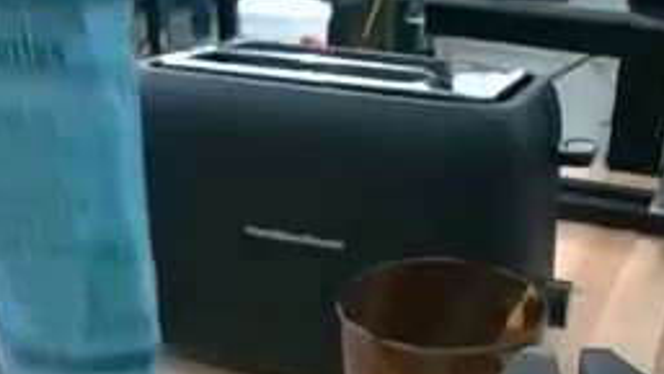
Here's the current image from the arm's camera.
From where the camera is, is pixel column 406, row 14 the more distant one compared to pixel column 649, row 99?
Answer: yes
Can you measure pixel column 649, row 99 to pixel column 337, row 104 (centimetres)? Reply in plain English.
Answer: Roughly 78.2 centimeters.
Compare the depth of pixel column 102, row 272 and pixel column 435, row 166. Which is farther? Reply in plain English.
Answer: Pixel column 435, row 166.
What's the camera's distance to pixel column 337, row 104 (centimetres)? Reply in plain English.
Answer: 42.5 centimeters, roughly.
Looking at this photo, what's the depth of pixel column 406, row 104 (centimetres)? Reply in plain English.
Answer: Somewhere near 41.4 centimeters.
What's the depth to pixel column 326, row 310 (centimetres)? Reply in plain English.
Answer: 45.4 centimeters.
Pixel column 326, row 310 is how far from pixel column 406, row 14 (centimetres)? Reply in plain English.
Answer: Somewhere around 88.0 centimeters.
